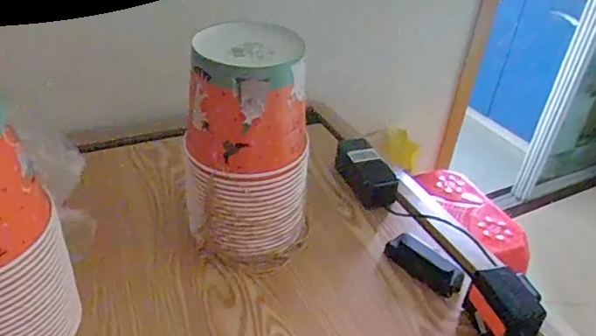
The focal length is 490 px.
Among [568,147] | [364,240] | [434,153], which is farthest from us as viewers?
[568,147]

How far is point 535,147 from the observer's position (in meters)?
2.21

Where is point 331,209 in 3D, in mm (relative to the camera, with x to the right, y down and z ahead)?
(52, 65, 763)

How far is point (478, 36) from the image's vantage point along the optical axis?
1376 millimetres

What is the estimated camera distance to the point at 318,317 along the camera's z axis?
59.6 centimetres

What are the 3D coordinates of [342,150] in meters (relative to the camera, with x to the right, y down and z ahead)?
(0.076, -0.029, 0.841)

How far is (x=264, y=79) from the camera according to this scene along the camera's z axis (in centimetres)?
53.9

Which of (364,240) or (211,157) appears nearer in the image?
(211,157)

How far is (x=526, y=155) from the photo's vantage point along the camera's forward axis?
7.218 feet

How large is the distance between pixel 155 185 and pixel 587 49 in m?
1.92

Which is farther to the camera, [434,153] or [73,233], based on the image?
[434,153]

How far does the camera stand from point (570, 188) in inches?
87.56

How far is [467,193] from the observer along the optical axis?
1117 millimetres

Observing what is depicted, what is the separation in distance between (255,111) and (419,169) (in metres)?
1.13

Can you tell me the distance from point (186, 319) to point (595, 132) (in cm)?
219.7

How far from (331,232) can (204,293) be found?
209 mm

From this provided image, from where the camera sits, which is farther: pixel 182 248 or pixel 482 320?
pixel 182 248

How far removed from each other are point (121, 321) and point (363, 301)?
29.2cm

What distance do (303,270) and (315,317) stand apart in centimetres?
7.6

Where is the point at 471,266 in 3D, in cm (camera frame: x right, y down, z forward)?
(24.2, 13.7, 68.5)

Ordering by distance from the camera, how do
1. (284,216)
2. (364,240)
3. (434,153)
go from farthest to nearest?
(434,153) > (364,240) > (284,216)

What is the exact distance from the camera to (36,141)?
70.9 centimetres

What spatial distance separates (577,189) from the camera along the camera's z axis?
219.3 cm
